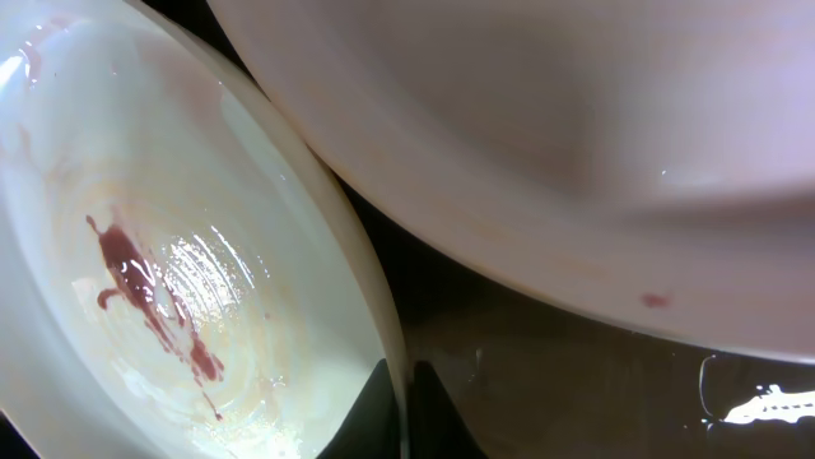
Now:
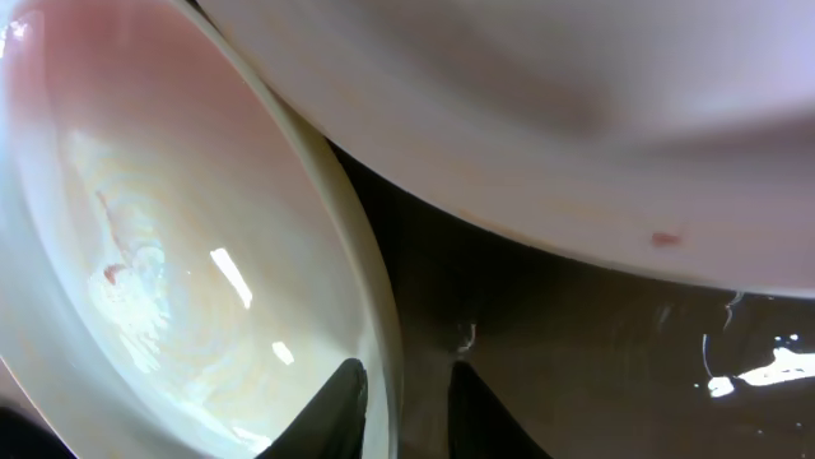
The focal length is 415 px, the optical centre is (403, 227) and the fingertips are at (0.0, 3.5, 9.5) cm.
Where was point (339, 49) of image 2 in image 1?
[366, 107]
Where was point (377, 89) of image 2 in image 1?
[400, 145]
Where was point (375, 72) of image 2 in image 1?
[398, 129]
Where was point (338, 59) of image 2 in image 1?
[365, 116]
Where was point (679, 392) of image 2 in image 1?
[674, 426]
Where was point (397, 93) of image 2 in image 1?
[418, 149]
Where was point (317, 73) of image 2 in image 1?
[346, 128]
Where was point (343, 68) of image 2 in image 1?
[369, 125]
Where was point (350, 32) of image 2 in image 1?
[377, 93]
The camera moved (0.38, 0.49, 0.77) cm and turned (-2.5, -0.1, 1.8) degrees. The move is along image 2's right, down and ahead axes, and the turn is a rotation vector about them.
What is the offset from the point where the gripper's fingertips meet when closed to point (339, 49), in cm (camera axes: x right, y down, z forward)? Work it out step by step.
Match in image 1: (366, 107)
Lens distortion: small
Corrected for the turn = (366, 107) rotated by (2.5, 0.1, -1.8) degrees = (362, 88)
Parallax in y = 88 − 49 = 39 px
Pixels from centre = 88 − 227 = -139 px
Depth = (focal length × move down − pixels from centre × move ahead) / parallax = (415 × 0.49 − (-139) × 0.77) / 39 = (203.35 − (-107.03)) / 39 = 310.38 / 39 = 8.0 cm
Right of the camera = (x − centre x) × depth / focal length = (339 − 403) × 8.0 / 415 = -1.2 cm
Down from the camera = (y − centre y) × depth / focal length = (49 − 227) × 8.0 / 415 = -3.4 cm
Offset = (right, down, depth) − fingertips = (-1.2, -3.4, 8.0) − (0.0, 3.5, 9.5) = (-1.2, -6.9, -1.5) cm
Between the fingers? no
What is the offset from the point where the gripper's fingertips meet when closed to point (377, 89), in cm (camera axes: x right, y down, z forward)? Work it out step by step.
Match in image 1: (400, 145)
Lens distortion: small
Corrected for the turn = (400, 145) rotated by (2.5, 0.1, -1.8) degrees = (398, 126)
Parallax in y = 126 − 89 = 37 px
Pixels from centre = 126 − 227 = -101 px
Depth = (focal length × move down − pixels from centre × move ahead) / parallax = (415 × 0.49 − (-101) × 0.77) / 37 = (203.35 − (-77.77)) / 37 = 281.12 / 37 = 7.6 cm
Right of the camera = (x − centre x) × depth / focal length = (377 − 403) × 7.6 / 415 = -0.5 cm
Down from the camera = (y − centre y) × depth / focal length = (89 − 227) × 7.6 / 415 = -2.5 cm
Offset = (right, down, depth) − fingertips = (-0.5, -2.5, 7.6) − (0.0, 3.5, 9.5) = (-0.5, -6.0, -1.9) cm
Between the fingers? no
